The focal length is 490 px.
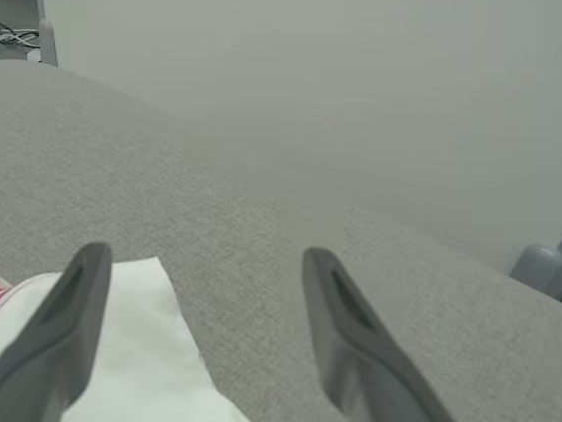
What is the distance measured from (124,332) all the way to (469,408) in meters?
0.150

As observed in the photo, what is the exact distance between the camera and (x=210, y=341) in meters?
0.218

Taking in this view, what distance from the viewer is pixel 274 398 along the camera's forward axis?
0.200 m

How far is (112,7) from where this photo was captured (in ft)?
2.650

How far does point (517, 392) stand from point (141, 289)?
0.176m

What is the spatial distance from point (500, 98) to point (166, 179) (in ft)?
1.184

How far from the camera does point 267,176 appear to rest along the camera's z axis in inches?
14.40

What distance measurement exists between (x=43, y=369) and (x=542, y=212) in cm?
55.8

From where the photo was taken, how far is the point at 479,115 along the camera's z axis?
0.537m

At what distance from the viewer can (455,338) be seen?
0.254 metres

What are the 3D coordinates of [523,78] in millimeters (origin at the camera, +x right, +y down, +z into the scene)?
(227, -126, 502)

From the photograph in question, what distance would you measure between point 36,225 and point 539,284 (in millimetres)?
511

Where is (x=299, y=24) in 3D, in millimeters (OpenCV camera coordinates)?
(19, -229, 616)

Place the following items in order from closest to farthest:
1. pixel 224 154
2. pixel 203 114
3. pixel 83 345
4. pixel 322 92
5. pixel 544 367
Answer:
pixel 83 345, pixel 544 367, pixel 224 154, pixel 322 92, pixel 203 114

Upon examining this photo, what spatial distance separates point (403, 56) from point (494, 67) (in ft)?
0.307

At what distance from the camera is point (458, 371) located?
0.770 ft

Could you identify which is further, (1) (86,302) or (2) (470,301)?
(2) (470,301)

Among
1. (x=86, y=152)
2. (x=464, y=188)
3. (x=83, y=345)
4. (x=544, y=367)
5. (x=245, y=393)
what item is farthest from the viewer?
(x=464, y=188)

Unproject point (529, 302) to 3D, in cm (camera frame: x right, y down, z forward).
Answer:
(14.4, 5.4, 30.4)

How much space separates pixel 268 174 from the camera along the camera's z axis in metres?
0.369

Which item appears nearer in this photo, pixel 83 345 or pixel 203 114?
pixel 83 345

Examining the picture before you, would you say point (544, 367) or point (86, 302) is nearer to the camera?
point (86, 302)

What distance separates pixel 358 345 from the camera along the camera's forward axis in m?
0.082
